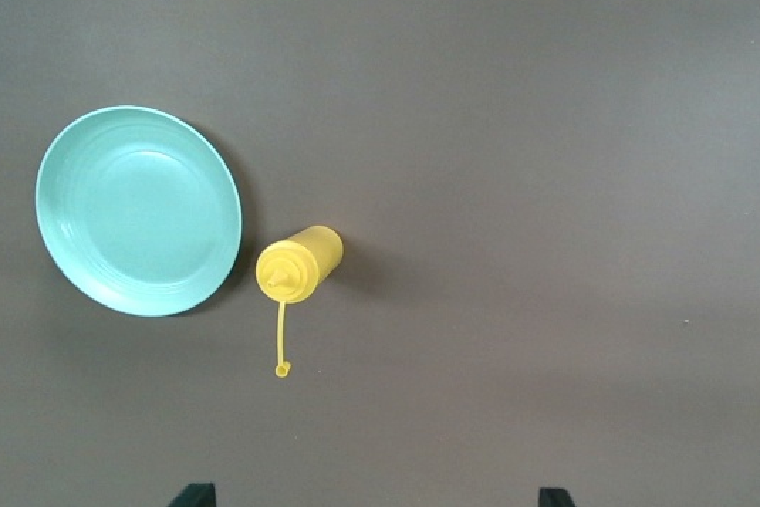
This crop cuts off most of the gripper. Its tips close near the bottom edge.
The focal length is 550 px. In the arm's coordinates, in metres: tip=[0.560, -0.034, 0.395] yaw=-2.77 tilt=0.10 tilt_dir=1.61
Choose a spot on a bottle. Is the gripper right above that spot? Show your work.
Bottle: at (297, 264)
Spot straight below the gripper: (415, 276)
Error right in the picture ~ -0.081 m
Error up in the picture ~ 0.036 m
Picture right, in the arm's axes = (cos(yaw), sin(yaw)) = (cos(-2.77), sin(-2.77)) = (-0.932, -0.363)
Picture up, in the arm's axes = (-sin(yaw), cos(yaw)) = (0.363, -0.932)
Move = error right * picture right + error up * picture up = -0.081 * (-0.932, -0.363) + 0.036 * (0.363, -0.932) = (0.089, -0.004) m
New position = tip + move = (0.560, -0.034) + (0.089, -0.004) = (0.649, -0.038) m
Length of the move = sqrt(0.089**2 + (-0.004)**2) = 0.089 m
Lined up (within 0.02 m)? 0.089 >= 0.02, so no
